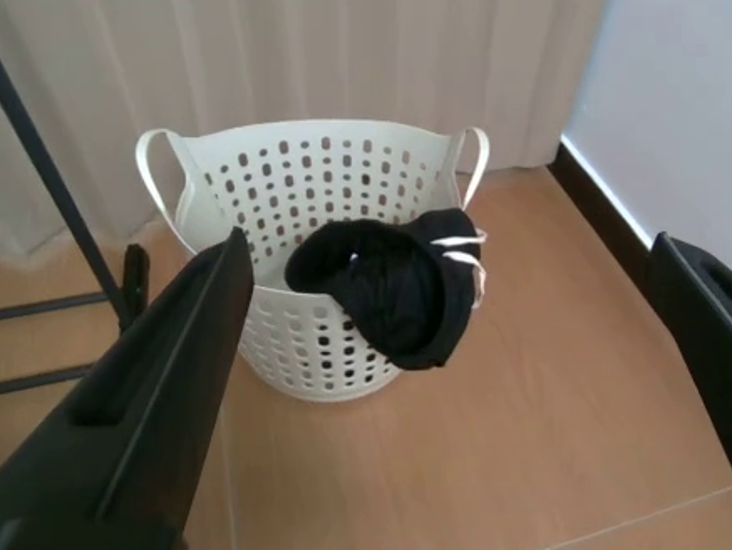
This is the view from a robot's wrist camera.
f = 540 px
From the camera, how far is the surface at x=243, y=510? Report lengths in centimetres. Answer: Its depth is about 78.9 cm.
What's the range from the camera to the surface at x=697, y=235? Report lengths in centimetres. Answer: The depth is 90.3 cm.
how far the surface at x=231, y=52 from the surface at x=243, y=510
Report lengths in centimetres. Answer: Roughly 73.5 cm in a straight line.
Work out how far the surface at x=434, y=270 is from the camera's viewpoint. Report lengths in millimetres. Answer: Its depth is about 621 mm.
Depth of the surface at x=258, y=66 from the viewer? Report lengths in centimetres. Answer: 98.3 cm from the camera.
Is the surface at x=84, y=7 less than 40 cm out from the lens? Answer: No
